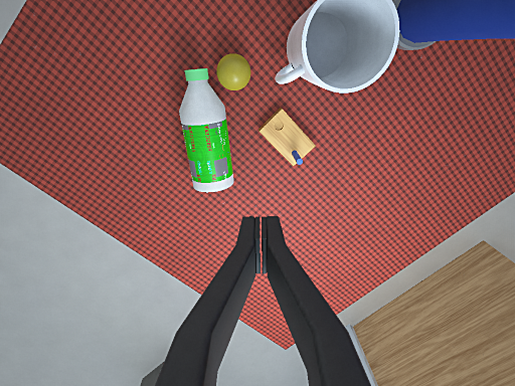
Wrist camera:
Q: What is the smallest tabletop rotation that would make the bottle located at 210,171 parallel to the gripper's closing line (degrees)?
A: About 86°
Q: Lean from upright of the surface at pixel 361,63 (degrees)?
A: About 2°
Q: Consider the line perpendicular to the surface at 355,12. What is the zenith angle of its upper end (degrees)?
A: About 88°
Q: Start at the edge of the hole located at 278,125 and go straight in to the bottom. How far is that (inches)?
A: About 0.2 inches
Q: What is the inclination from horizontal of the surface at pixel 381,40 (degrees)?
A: About 89°
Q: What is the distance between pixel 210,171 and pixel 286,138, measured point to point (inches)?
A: About 5.0 inches
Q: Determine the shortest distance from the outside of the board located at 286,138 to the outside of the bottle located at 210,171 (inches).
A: About 1.9 inches
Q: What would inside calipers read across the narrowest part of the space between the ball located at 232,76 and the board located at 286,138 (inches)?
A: About 2.4 inches
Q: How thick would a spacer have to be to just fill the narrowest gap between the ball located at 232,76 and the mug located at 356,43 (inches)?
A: About 1.4 inches
